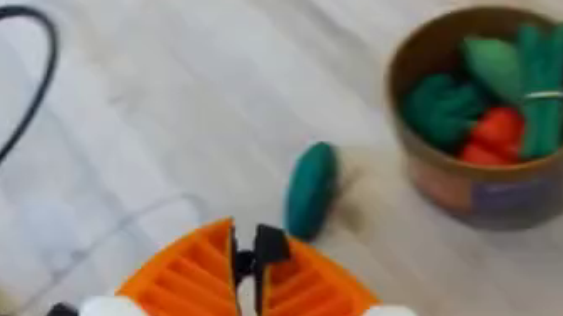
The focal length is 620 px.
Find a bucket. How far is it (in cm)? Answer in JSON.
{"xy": [488, 195], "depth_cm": 42.2}
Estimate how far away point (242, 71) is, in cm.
59.7
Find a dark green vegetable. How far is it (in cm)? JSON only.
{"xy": [311, 187], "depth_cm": 48.9}
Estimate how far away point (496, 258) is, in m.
0.458
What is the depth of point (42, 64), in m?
0.671
